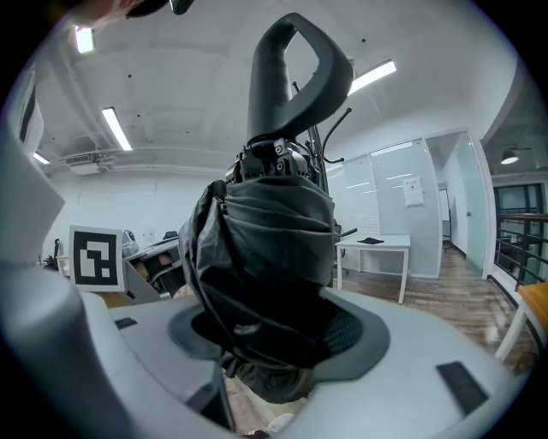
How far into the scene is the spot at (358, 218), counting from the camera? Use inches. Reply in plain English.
The spot at (358, 218) sits 98.0 inches from the camera.
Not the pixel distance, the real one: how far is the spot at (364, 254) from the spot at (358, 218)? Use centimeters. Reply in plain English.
The estimated distance from the spot at (358, 218) to the spot at (364, 254) is 78.6 centimeters.
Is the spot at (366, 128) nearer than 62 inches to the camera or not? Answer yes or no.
No
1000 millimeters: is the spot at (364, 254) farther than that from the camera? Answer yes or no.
Yes
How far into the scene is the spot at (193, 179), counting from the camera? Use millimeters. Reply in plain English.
The spot at (193, 179) sits 3370 millimeters from the camera.
